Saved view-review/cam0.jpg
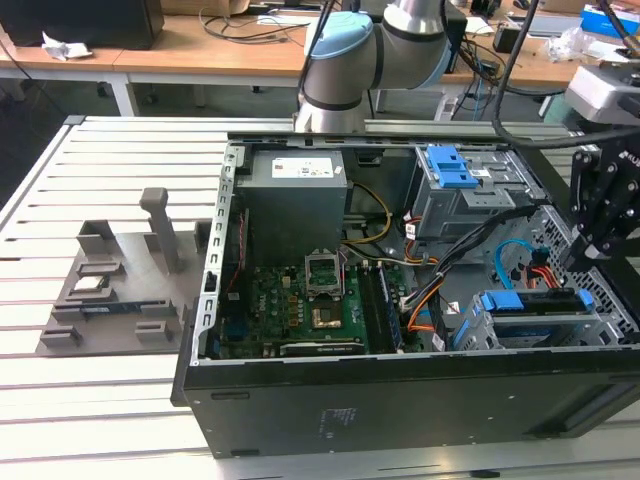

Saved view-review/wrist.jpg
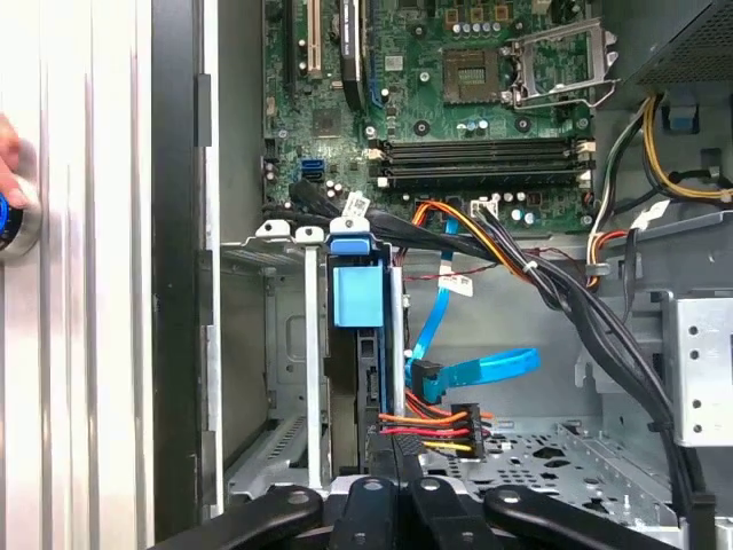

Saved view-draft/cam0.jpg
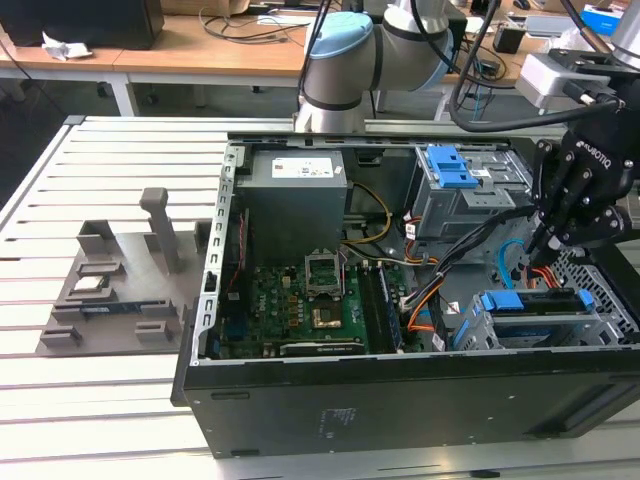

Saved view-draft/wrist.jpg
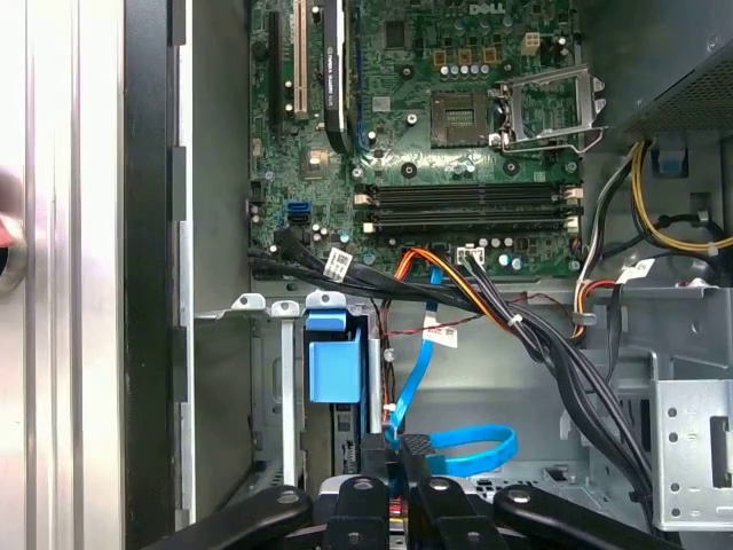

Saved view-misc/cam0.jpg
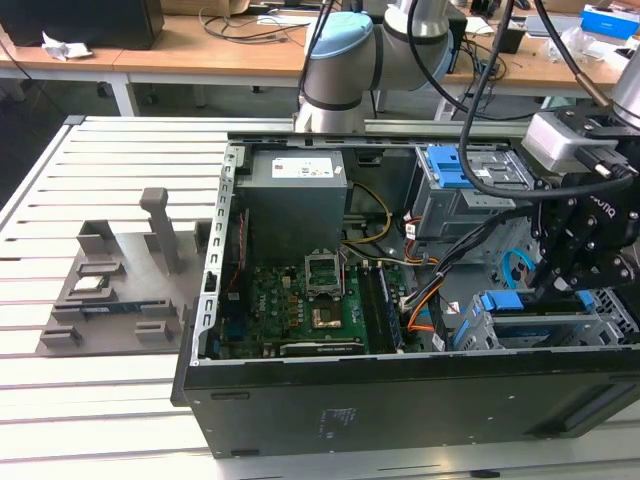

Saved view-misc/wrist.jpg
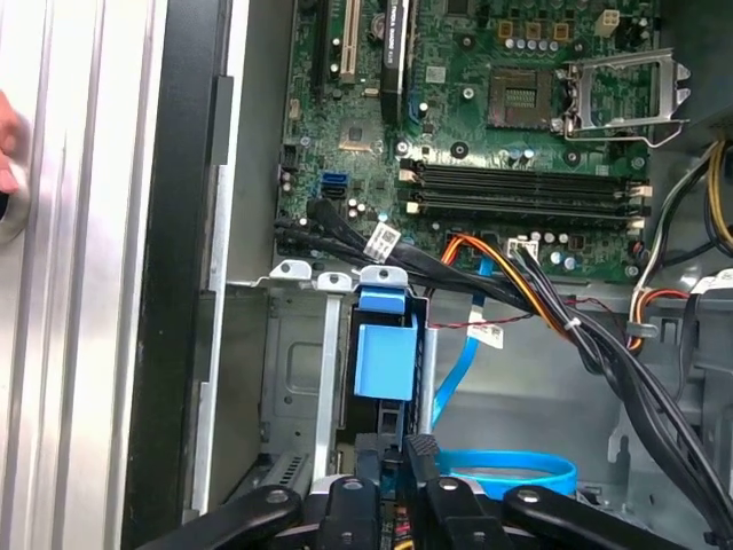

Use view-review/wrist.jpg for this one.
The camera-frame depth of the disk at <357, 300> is 20 centimetres.
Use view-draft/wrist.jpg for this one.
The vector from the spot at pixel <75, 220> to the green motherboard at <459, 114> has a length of 32 centimetres.
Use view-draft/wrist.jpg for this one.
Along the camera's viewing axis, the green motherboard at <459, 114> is 34 centimetres out.
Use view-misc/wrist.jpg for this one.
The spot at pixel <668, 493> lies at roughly 26 centimetres from the camera.
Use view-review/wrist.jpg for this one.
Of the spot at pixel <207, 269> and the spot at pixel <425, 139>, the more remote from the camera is the spot at pixel <425, 139>.
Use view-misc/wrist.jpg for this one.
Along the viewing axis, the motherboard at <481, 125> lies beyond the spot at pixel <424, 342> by 13 centimetres.
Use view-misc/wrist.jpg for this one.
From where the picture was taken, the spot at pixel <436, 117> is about 31 centimetres away.
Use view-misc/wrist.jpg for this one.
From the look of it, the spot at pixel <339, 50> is 31 centimetres from the camera.
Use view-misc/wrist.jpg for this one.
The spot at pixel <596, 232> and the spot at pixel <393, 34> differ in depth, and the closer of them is the spot at pixel <393, 34>.
